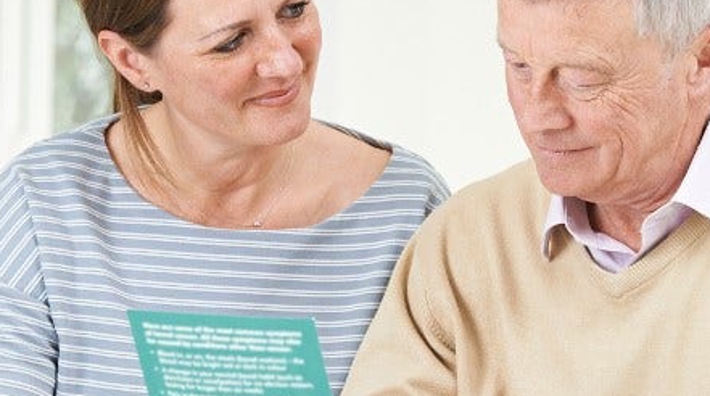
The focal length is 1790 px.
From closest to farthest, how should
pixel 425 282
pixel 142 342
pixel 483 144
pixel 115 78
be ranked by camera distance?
pixel 142 342 → pixel 425 282 → pixel 115 78 → pixel 483 144

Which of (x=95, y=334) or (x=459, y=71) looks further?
(x=459, y=71)

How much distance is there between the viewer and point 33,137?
14.5ft

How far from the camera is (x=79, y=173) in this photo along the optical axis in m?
2.27

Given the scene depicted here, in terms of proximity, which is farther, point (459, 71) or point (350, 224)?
point (459, 71)

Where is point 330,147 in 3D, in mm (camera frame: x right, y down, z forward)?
(-32, -67, 2352)

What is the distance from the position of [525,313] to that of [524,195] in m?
0.14

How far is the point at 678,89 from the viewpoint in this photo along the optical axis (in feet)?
5.72

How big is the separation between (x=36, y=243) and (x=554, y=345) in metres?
0.69

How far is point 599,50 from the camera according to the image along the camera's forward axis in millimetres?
1684

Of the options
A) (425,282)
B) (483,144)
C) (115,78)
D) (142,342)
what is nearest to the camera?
(142,342)

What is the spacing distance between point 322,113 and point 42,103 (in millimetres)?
706

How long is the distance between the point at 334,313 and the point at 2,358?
40 centimetres

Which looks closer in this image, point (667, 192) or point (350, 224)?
point (667, 192)

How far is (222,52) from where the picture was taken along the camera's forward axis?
2.14 meters

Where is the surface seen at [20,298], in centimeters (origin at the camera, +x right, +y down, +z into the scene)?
(-40, 12, 217)

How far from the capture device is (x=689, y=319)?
1797 millimetres

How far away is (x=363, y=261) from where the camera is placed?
2225 mm

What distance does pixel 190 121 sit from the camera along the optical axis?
2256mm

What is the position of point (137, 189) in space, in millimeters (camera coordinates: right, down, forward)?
(-277, -11, 2287)

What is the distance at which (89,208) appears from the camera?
224cm

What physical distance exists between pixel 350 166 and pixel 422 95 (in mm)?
1740

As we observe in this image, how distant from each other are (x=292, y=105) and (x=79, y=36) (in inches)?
94.0
